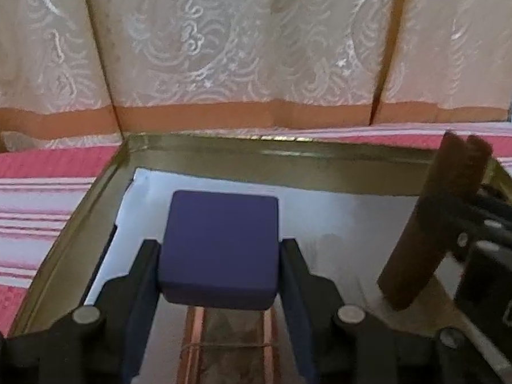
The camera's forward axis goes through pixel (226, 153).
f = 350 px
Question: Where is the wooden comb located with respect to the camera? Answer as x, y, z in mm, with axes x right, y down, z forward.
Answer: (95, 52, 149)

